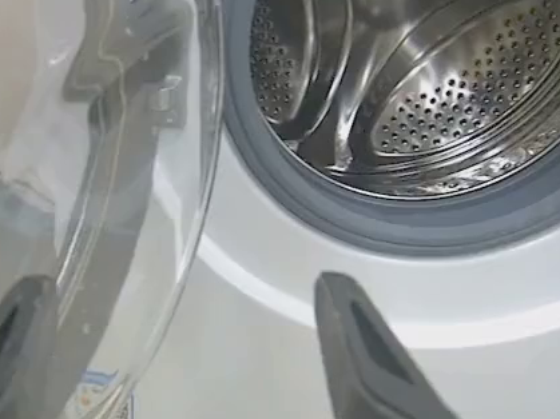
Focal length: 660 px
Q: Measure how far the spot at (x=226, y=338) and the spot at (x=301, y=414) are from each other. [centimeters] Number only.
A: 11.0
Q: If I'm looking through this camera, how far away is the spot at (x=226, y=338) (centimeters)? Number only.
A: 58.8
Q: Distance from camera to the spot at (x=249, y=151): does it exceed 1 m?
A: No
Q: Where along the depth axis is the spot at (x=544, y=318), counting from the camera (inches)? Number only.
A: 22.4
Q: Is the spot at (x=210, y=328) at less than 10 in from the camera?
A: No
